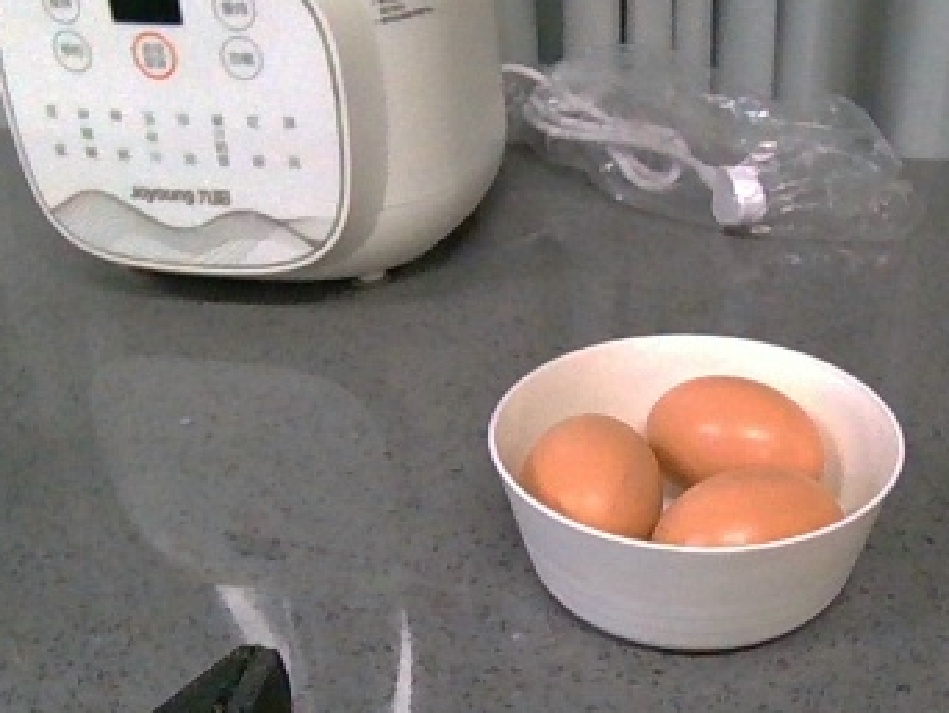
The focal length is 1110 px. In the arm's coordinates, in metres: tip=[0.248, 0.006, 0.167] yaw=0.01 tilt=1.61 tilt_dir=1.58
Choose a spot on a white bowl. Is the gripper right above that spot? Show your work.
White bowl: pixel (695, 583)
Going straight down, the gripper lands: below the image
Gap right in the image ≈ 0.007 m
Gap up in the image ≈ 0.154 m
Image right, in the arm's axes = (cos(yaw), sin(yaw)) = (cos(0.01), sin(0.01)) = (1.000, 0.010)
Image up, in the arm's axes = (-sin(yaw), cos(yaw)) = (-0.010, 1.000)
Move = gap right × image right + gap up × image up = 0.007 × (1.000, 0.010) + 0.154 × (-0.010, 1.000) = (0.005, 0.154) m
Goal = tip + move = (0.248, 0.006) + (0.005, 0.154) = (0.253, 0.160) m
Length of the move = √(0.005² + 0.154²) = 0.154 m
Lined up (within 0.02 m)? 0.154 ≥ 0.02, so no
